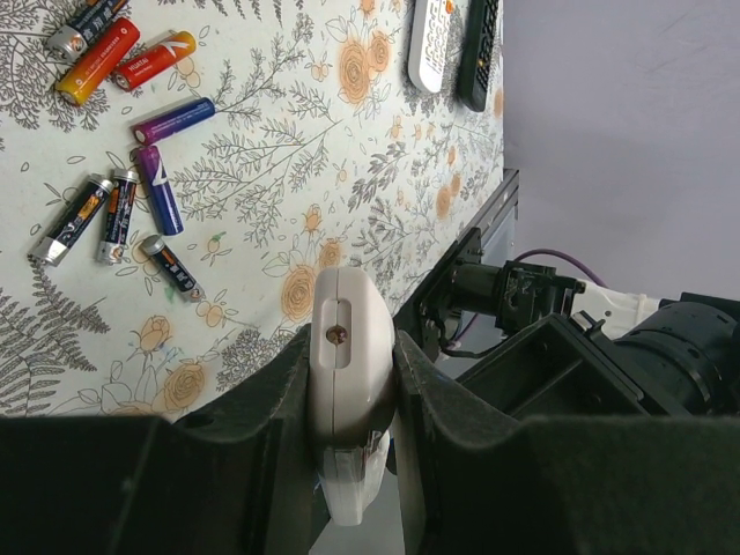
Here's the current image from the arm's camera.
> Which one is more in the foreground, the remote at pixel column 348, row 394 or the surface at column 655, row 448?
surface at column 655, row 448
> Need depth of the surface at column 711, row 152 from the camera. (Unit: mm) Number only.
601
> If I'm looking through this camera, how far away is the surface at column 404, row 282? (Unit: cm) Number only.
47.7
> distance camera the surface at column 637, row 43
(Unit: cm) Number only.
57.5
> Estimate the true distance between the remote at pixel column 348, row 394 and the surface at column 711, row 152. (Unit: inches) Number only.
28.2
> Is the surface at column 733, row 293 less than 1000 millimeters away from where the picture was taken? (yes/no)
yes
